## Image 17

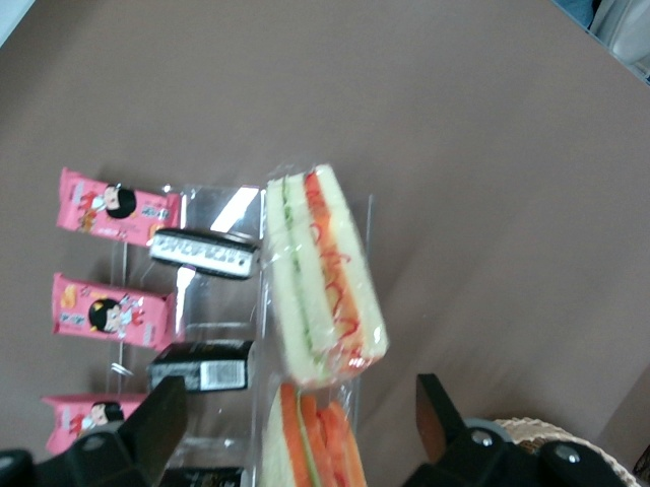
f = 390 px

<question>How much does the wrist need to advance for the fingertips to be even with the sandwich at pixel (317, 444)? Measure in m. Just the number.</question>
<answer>0.081</answer>
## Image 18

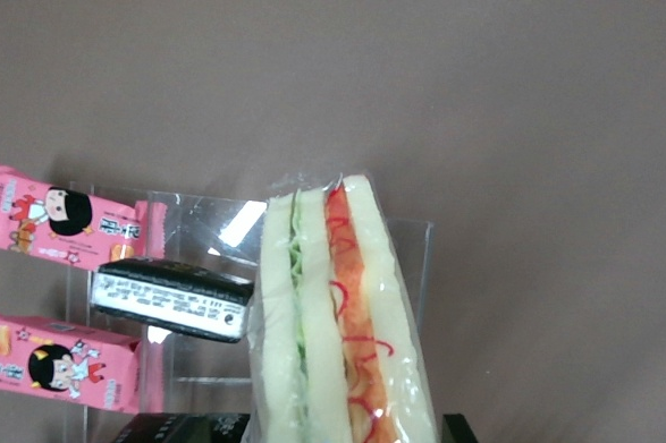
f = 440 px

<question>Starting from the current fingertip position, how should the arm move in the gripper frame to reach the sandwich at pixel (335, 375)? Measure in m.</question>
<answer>right 0.003, up 0.021, back 0.010</answer>
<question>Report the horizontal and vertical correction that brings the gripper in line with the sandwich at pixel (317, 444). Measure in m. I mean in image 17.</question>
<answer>right 0.002, down 0.085</answer>
